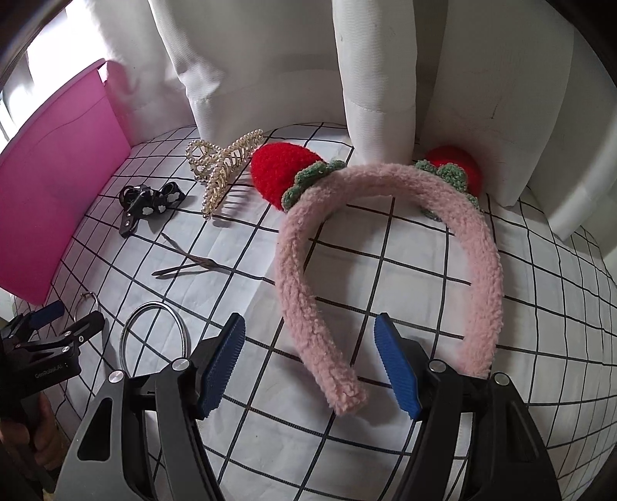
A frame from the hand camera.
Of the pink plush headband at (x=387, y=179) and the surface at (x=290, y=435), the camera is closer to the surface at (x=290, y=435).
Along the camera's viewing axis, the surface at (x=451, y=163) is 5.1 in out.
In the depth comparison of the surface at (x=113, y=249) and the surface at (x=372, y=451), the closer one is the surface at (x=372, y=451).
The estimated depth of the surface at (x=167, y=194) from the camera is 7.3 in.
The depth of the surface at (x=277, y=72) is 7.5 in.
The surface at (x=350, y=133) sits 7.2 in from the camera.
The real-world distance between the surface at (x=372, y=451) and the pink plush headband at (x=387, y=179) is approximately 6.8 in.
